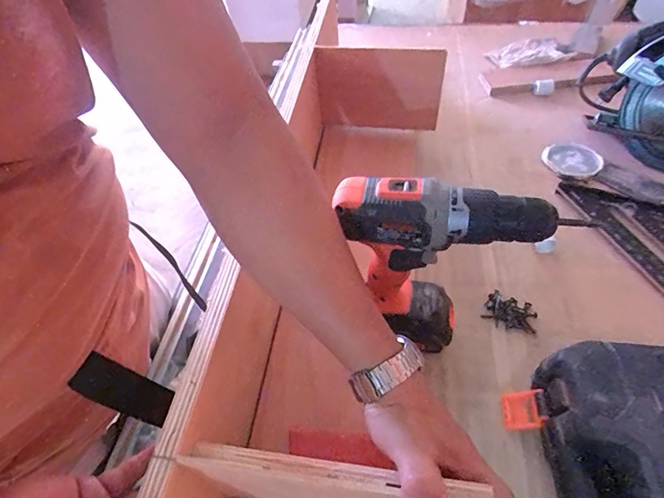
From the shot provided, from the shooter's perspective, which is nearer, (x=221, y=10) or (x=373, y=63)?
(x=221, y=10)

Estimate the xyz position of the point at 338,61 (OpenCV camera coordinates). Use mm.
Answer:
(11, -333, 717)

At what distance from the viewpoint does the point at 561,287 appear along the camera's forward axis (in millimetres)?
538

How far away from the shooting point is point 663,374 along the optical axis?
1.199 ft

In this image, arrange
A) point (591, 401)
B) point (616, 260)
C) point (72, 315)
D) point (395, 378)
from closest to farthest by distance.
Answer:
point (72, 315), point (395, 378), point (591, 401), point (616, 260)

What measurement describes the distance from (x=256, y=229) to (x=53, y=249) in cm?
12.8

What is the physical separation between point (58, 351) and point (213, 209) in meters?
0.14

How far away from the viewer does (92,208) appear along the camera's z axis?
0.26 meters

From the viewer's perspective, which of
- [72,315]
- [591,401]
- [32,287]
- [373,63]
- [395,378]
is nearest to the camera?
[32,287]

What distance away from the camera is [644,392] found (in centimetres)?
35.8

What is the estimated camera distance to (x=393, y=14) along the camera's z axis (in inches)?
100.19

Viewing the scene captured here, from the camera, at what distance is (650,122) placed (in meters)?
0.65

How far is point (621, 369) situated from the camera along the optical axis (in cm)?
37.7

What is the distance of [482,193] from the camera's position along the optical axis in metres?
0.34

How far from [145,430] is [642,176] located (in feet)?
2.58

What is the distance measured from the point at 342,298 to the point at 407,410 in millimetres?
98

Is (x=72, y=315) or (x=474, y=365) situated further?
(x=474, y=365)

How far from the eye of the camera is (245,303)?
509mm

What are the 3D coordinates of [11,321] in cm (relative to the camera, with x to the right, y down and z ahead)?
(-16.5, 3.7, 20.8)

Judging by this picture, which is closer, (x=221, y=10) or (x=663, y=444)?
(x=221, y=10)

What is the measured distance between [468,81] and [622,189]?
1.454 ft

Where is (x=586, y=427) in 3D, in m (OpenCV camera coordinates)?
(0.231, 0.162, 0.367)
